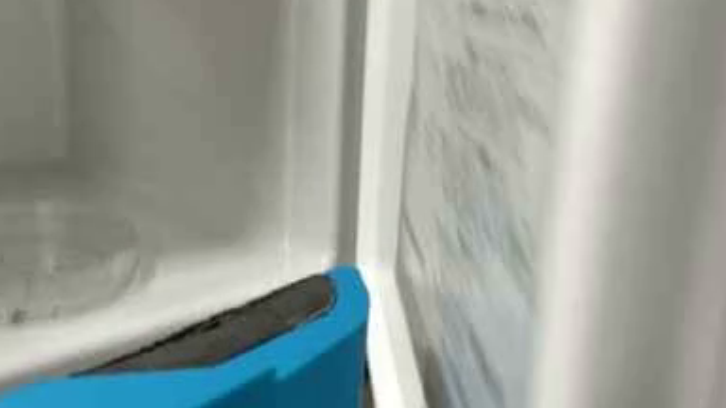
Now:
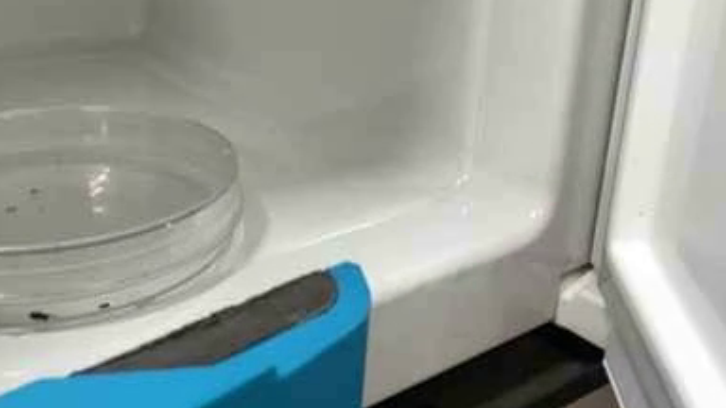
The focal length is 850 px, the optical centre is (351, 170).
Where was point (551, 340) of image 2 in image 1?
hidden
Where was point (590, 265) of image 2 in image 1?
hidden
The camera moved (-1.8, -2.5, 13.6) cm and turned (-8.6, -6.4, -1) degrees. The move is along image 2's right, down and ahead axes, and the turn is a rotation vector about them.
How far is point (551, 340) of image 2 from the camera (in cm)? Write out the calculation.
Same point in image 1: hidden, so can't triangulate
Depth by eye ≈ 21.3 cm
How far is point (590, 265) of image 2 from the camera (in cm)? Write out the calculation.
Same point in image 1: hidden, so can't triangulate
Depth by eye ≈ 21.5 cm
